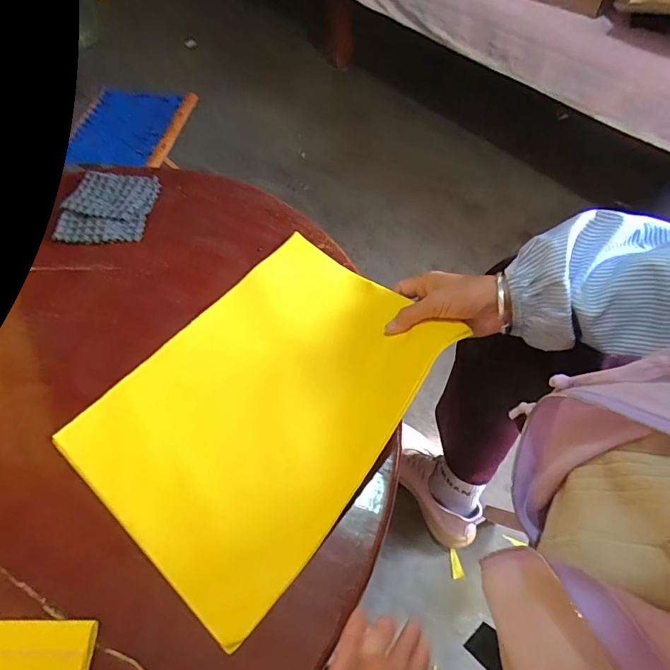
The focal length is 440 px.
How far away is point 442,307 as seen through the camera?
44.2 centimetres

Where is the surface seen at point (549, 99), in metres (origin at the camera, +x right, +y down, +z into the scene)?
(0.560, -0.615, 1.141)

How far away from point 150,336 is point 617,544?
0.47 meters

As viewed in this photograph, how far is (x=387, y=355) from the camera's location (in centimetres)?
45.3

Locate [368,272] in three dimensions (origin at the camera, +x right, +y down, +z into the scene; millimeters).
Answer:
(102, -189, 1322)

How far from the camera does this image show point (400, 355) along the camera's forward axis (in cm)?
44.8

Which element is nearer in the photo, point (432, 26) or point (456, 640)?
point (456, 640)

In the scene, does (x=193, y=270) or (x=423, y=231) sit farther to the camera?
(x=423, y=231)

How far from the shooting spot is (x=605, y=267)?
0.38 m

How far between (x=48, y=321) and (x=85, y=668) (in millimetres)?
365

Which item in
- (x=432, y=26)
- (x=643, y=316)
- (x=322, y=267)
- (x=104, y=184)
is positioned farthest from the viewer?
(x=432, y=26)

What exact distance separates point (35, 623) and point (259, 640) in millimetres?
182

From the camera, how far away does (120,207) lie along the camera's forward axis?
607mm

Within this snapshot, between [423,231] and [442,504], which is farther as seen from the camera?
[423,231]

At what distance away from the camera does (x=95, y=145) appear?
1.05m

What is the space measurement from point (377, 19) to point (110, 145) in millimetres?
960

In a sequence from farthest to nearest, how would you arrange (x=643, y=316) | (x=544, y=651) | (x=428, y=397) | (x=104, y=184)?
(x=428, y=397), (x=104, y=184), (x=643, y=316), (x=544, y=651)

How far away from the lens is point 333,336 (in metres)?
0.48

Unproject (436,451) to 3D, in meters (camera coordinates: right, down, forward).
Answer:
(0.203, 0.234, 0.873)

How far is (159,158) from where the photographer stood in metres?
1.05

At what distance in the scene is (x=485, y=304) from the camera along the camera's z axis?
0.42 meters

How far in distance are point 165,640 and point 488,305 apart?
1.319 feet

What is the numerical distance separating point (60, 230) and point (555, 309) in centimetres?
61.2
